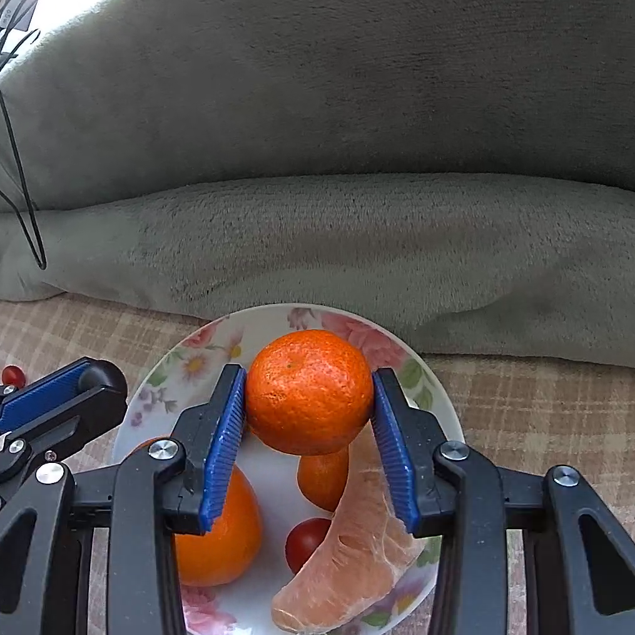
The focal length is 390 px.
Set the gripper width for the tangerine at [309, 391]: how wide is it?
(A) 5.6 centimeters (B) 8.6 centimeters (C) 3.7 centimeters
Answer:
C
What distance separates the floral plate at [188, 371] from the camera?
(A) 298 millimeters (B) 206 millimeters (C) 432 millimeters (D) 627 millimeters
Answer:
B
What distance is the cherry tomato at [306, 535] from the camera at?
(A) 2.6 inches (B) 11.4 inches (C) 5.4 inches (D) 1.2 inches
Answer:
C
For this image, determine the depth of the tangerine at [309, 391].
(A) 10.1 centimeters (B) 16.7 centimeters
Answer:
A
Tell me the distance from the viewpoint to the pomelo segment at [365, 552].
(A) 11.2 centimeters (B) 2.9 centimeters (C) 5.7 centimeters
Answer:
A
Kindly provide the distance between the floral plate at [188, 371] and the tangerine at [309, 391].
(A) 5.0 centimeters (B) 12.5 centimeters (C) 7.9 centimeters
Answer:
B
